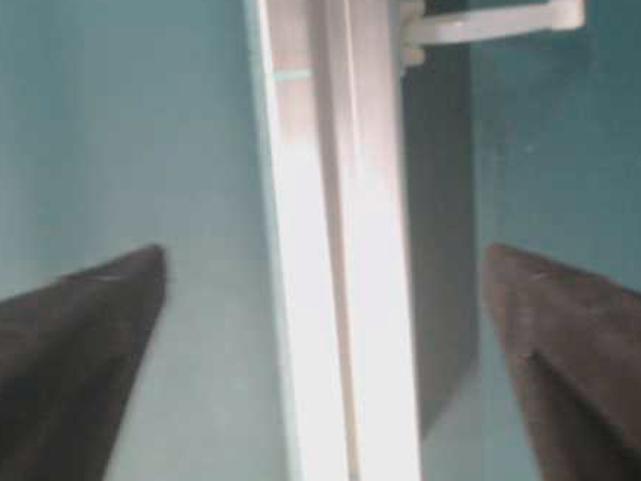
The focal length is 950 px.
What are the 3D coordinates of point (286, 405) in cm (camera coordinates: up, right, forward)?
(-5.2, -1.1, 29.7)

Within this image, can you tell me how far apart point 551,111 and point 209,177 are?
9.8 cm

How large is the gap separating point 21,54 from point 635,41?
0.169m

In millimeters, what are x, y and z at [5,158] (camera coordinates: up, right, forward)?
(23, -90, 271)

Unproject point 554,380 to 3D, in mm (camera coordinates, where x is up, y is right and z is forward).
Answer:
(-20, 33, 133)

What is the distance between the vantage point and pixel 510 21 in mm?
246

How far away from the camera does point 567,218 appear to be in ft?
0.902

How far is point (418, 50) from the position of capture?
0.256 meters

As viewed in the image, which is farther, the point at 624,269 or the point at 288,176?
the point at 624,269

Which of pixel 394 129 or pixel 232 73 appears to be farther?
pixel 232 73

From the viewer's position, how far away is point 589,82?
10.32 inches

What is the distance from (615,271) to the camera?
0.280 metres

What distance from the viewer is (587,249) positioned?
27.8 cm

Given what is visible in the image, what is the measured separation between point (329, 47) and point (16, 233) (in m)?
0.120

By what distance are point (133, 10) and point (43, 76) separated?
3.2 cm

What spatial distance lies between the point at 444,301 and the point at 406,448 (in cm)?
5.2

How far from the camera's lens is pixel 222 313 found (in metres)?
0.289

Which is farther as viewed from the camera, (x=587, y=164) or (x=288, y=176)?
(x=587, y=164)

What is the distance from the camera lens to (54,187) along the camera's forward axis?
0.901 ft

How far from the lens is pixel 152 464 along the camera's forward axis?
0.997ft
